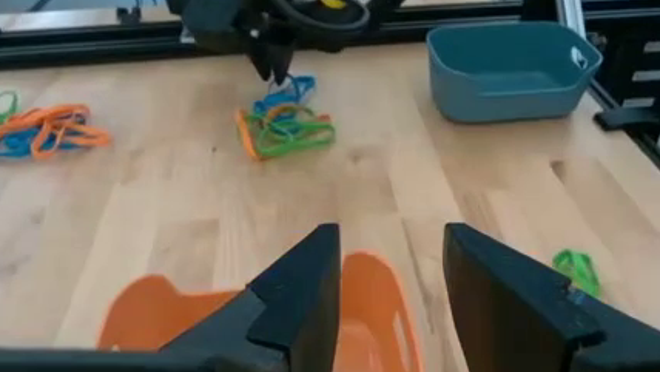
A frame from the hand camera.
distance from camera to the surface at (253, 11)?
A) 39.9 cm
B) 22.5 cm
A) 39.9 cm
How far is the surface at (179, 105) from where the picture was taken?
A) 52.5 cm
B) 31.6 cm
A) 52.5 cm
What's the depth of the surface at (571, 65) in this frame?
A) 49.7 cm
B) 240.5 cm
C) 22.6 cm
D) 109.3 cm
A) 49.7 cm
What distance separates the surface at (131, 139) from the camera?
A) 48.2 cm
B) 10.1 cm
C) 22.1 cm
A) 48.2 cm
